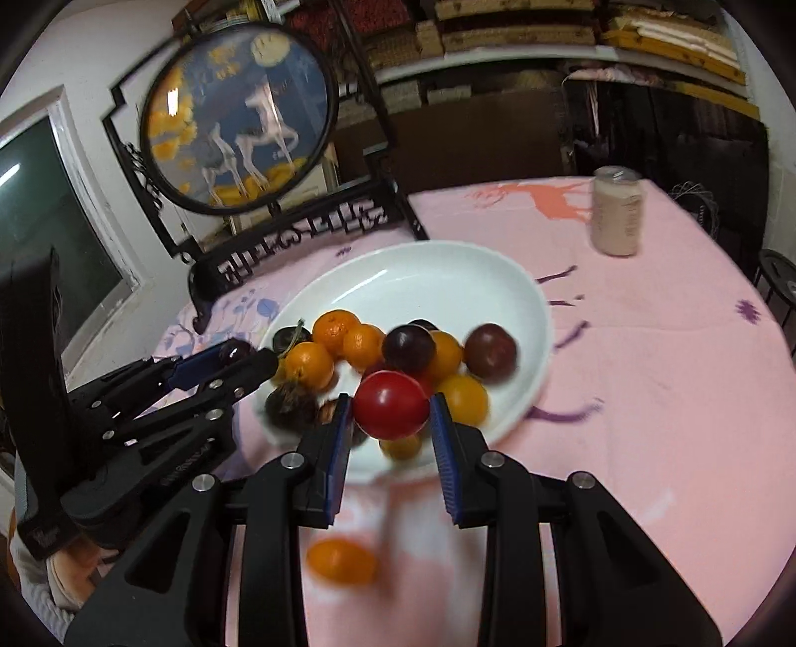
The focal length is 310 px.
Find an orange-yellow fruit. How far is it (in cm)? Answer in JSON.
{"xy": [363, 340], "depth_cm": 23.4}
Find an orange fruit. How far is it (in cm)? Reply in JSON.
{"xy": [308, 362], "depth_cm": 23.0}
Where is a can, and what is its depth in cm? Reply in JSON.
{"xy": [617, 203], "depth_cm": 23.0}
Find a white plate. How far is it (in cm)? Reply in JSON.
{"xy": [460, 286], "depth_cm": 29.2}
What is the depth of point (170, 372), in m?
0.14
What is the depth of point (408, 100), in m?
0.88
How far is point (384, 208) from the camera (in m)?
0.44
